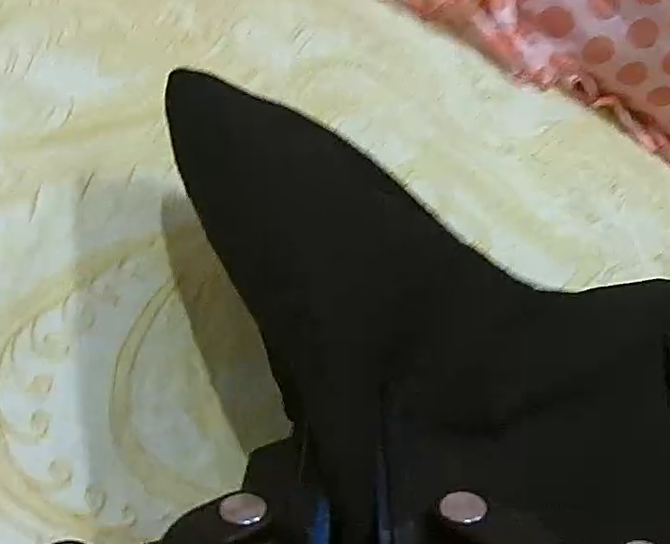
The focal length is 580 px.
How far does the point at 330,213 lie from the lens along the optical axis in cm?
14.8

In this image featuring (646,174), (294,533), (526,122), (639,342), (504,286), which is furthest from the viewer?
(646,174)

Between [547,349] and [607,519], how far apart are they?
0.07 metres

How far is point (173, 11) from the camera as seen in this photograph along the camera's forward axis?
243mm

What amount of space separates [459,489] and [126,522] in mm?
92

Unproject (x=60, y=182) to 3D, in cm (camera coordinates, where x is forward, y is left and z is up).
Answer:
(17.1, 8.9, 2.8)

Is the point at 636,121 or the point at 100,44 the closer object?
the point at 100,44

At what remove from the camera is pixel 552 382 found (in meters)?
0.19

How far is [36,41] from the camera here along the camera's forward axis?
194 mm

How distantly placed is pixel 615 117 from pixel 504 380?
1.264 ft

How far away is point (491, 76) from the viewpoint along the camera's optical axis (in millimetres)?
364

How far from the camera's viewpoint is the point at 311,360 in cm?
12.4

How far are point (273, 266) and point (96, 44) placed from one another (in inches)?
5.65

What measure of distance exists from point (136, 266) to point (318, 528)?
115 mm

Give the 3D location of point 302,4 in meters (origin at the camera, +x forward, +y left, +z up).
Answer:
(0.299, 0.019, 0.150)

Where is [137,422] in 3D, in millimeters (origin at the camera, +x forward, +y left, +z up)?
(147, 54, -41)

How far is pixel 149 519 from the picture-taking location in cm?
13.5

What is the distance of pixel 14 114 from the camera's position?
17.5 cm

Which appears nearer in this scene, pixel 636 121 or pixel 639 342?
pixel 639 342

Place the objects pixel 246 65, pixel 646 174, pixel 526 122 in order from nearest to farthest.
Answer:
pixel 246 65 < pixel 526 122 < pixel 646 174

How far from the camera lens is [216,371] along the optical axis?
0.17 meters

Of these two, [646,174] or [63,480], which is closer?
[63,480]

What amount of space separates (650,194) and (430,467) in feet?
1.34
